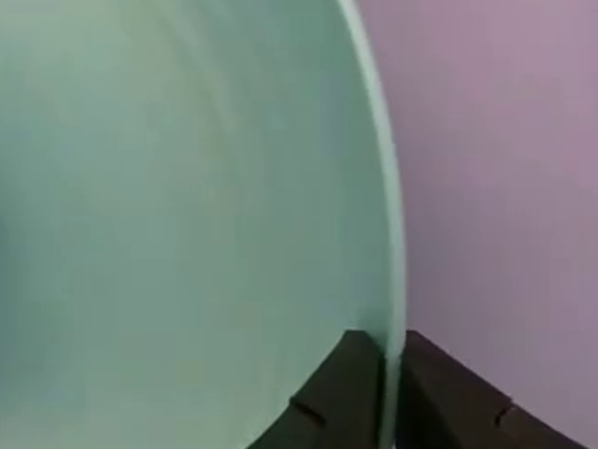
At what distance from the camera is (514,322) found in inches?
5.03

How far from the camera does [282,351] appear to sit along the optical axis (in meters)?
0.126

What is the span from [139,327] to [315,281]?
42mm

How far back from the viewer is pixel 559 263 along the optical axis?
4.97 inches

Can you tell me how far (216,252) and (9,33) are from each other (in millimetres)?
65

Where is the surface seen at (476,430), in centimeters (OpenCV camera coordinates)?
(2.0, 2.3, 6.4)

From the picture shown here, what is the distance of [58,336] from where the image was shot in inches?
5.26

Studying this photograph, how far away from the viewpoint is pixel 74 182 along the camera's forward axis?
13.1 centimetres

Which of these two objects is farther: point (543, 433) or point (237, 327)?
point (237, 327)

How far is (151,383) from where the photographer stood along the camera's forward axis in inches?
5.17

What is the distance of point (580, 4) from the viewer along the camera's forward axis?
0.123m

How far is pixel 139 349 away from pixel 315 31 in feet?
0.260

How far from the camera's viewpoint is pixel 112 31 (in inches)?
5.00

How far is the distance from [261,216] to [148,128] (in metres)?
0.031

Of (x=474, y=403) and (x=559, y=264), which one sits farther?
(x=559, y=264)

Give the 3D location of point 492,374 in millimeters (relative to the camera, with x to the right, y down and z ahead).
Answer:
(44, 34, 129)

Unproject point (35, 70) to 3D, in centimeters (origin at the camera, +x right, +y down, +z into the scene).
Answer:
(-5.7, -3.3, 13.0)

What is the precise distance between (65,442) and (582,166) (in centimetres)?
13.2

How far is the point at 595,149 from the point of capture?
0.124m

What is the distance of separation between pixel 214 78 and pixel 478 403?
86mm

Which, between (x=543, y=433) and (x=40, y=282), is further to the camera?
(x=40, y=282)
